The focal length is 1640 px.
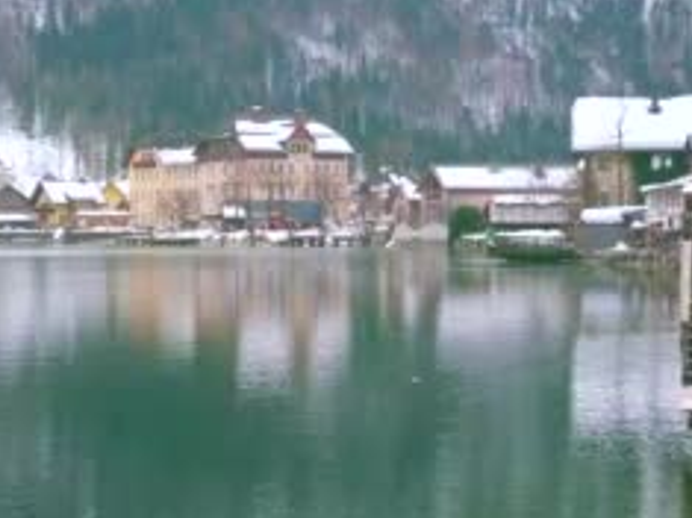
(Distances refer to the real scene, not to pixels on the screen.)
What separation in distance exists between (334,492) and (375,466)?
2.36m

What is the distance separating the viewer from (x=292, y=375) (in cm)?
3967

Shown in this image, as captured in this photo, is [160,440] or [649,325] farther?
[649,325]

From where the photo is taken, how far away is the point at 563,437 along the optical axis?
2953 cm

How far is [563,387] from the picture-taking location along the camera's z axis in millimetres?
36837

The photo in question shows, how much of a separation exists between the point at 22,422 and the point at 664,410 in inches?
499

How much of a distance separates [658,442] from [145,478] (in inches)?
355

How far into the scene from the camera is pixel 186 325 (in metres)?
56.1

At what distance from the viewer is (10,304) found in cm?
6794

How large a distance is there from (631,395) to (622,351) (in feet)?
32.8

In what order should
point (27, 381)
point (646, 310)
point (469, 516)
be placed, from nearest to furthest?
point (469, 516), point (27, 381), point (646, 310)

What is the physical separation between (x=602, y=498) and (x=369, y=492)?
3.41 m

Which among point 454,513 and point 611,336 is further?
point 611,336

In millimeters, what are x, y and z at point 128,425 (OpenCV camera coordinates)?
(-4220, 3222, 31629)

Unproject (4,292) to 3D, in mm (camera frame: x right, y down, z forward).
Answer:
(-16113, 1600, 77034)

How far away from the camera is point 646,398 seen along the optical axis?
34.5 m

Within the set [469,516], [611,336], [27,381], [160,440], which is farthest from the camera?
[611,336]

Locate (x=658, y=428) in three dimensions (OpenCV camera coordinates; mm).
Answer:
(5760, 3128, 30332)

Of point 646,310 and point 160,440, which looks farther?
point 646,310

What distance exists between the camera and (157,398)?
35587 millimetres

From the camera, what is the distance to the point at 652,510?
2272 centimetres

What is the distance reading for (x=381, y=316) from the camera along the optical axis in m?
59.7

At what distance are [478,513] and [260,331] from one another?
30.6m
